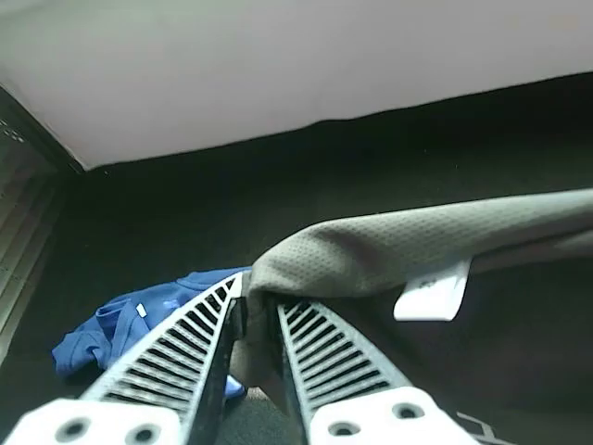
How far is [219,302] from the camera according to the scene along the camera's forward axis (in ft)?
0.384

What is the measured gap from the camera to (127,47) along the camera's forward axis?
49.8 centimetres

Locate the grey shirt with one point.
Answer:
[417,245]

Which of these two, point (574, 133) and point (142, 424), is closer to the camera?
point (142, 424)

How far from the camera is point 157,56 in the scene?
0.506 m

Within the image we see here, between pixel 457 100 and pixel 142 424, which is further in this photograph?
pixel 457 100

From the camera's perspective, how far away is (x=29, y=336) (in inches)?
20.84

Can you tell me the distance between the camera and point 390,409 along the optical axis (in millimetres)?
75

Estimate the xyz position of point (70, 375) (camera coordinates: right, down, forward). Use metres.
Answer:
(-0.241, 0.177, 0.472)

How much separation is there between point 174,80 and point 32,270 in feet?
1.112

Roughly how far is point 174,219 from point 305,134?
218 mm

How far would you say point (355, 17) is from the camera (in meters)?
0.457

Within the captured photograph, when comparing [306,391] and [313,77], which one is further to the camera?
[313,77]

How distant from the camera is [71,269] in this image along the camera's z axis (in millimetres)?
578

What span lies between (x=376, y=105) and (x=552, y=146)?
0.206 m

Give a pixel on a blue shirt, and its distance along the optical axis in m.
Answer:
[140,320], 0.471 m

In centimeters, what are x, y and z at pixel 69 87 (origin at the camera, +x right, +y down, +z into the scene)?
(-28.1, -16.7, 54.8)

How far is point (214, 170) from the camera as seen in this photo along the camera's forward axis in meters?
0.614

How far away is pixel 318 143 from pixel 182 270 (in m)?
0.248
